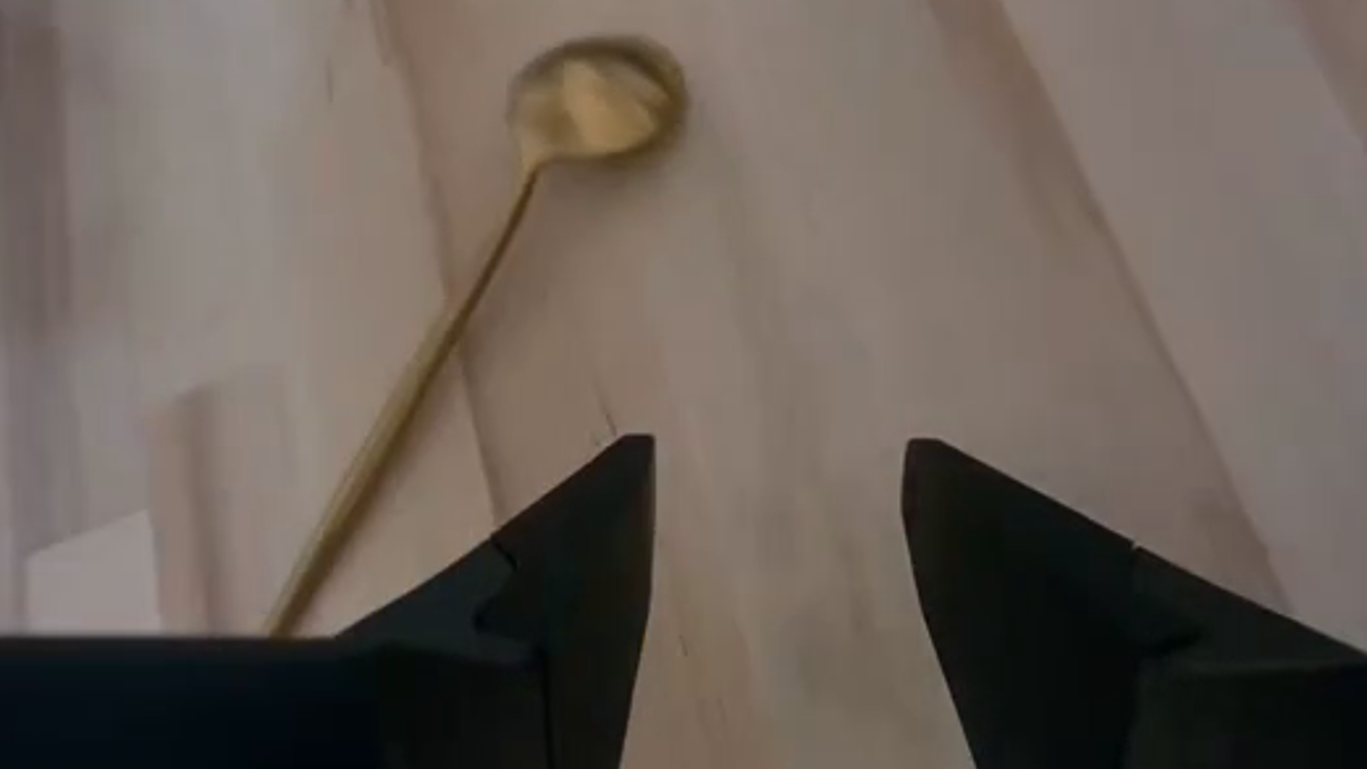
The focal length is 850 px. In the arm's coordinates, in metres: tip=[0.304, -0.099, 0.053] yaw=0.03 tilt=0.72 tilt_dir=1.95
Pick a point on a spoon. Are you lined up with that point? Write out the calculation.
Spoon: pixel (502, 253)
Where the gripper would land, going straight down: (859, 530)
Offset right in the picture: about -0.078 m
Offset up in the picture: about 0.064 m
Picture right, in the arm's axes = (cos(yaw), sin(yaw)) = (cos(0.03), sin(0.03)) = (1.000, 0.030)
Picture up, in the arm's axes = (-sin(yaw), cos(yaw)) = (-0.030, 1.000)
Move = offset right * picture right + offset up * picture up = -0.078 * (1.000, 0.030) + 0.064 * (-0.030, 1.000) = (-0.080, 0.062) m
New position = tip + move = (0.304, -0.099) + (-0.080, 0.062) = (0.224, -0.037) m
Length of the move = sqrt((-0.080)^2 + 0.062^2) = 0.101 m
Lined up (within 0.02 m)? 0.101 >= 0.02, so no
